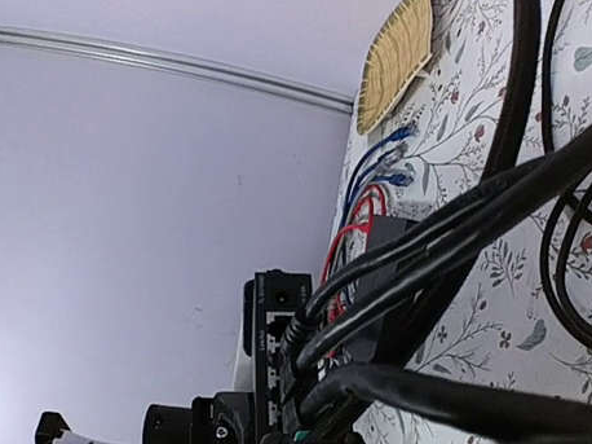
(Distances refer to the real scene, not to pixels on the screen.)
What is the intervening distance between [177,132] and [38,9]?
0.377 metres

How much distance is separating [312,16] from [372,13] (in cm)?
9.5

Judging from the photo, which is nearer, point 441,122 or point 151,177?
point 441,122

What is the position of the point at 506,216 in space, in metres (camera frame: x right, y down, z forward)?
(0.037, -0.001, 0.073)

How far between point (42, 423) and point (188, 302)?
0.412 metres

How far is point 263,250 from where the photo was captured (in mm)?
808

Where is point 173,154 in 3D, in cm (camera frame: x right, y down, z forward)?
(-22.7, -12.5, 79.3)

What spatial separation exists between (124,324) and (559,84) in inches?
29.37

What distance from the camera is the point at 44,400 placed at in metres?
0.693

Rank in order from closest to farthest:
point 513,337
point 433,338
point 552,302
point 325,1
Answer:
1. point 552,302
2. point 513,337
3. point 433,338
4. point 325,1

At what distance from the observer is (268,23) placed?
65.6 centimetres

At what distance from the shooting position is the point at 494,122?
1.072 feet

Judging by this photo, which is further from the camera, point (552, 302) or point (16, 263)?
point (16, 263)

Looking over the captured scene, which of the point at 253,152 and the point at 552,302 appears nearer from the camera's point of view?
the point at 552,302

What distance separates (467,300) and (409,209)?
167 millimetres

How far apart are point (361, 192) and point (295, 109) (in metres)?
0.330

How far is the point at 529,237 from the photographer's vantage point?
260 millimetres

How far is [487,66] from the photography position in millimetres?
348

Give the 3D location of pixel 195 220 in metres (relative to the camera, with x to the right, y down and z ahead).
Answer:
(-0.182, -0.002, 0.789)

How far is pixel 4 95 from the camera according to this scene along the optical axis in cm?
73.0

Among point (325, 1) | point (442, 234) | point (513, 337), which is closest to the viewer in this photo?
point (442, 234)

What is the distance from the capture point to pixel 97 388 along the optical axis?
71.8 centimetres

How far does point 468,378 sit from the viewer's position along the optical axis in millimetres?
288
